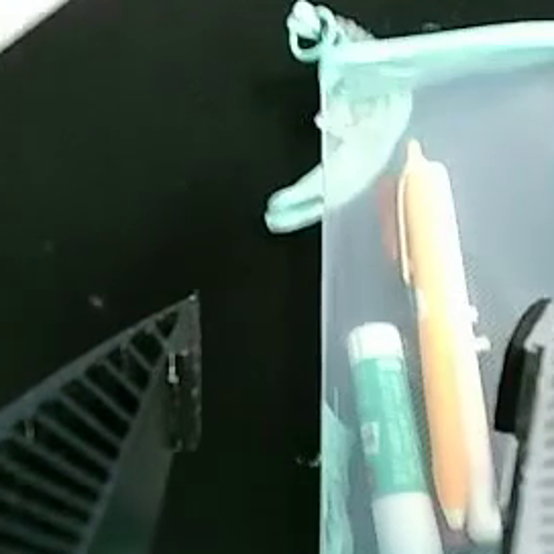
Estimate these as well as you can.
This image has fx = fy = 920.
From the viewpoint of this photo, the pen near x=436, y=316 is 12 inches away.
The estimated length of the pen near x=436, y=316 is 6 inches.
